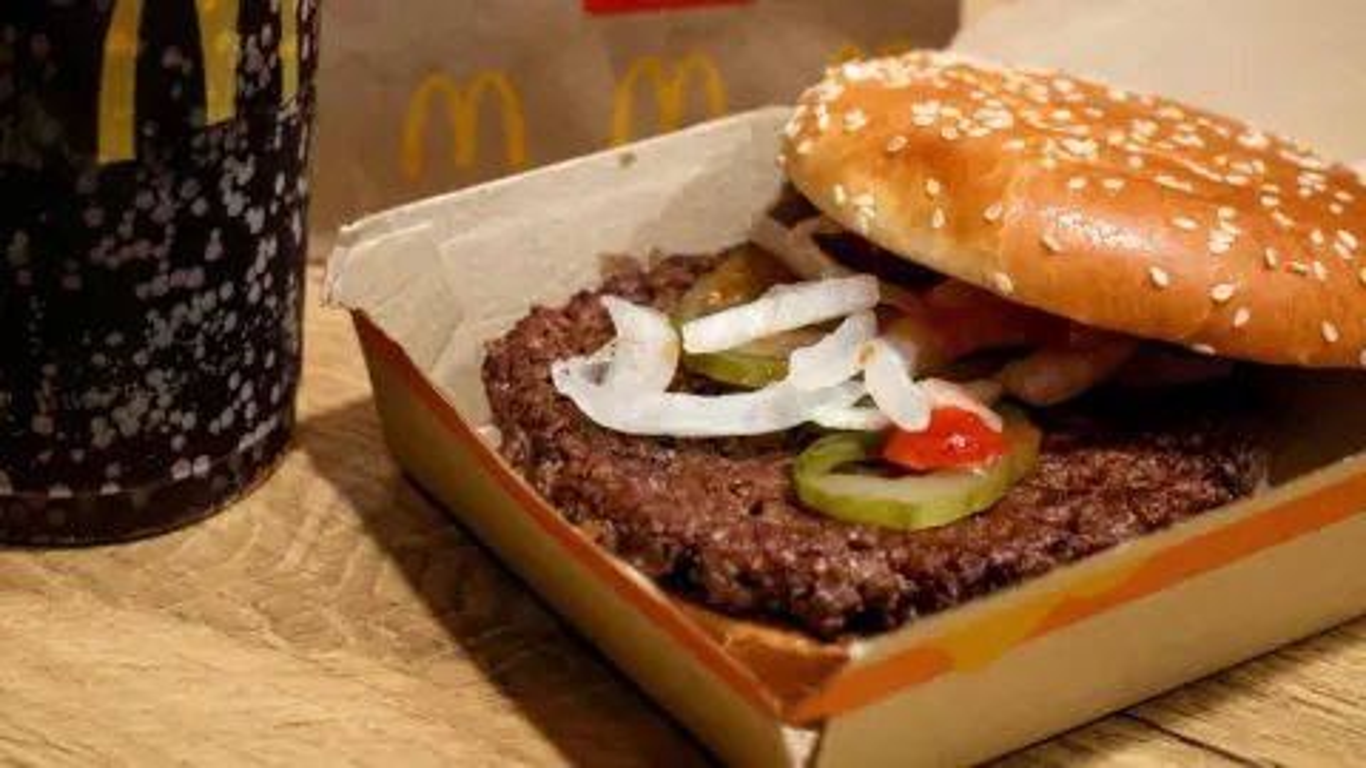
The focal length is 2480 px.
At its longest, the beef patty measures roughly 4.0 in.
Physically, the pickle slice @ (912, 487) is about 1.3 in in length.
From where the picture was taken, the beef patty is about 12.8 in away.
The z-distance from the camera to the pickle slice @ (912, 487) is 13.3 in.
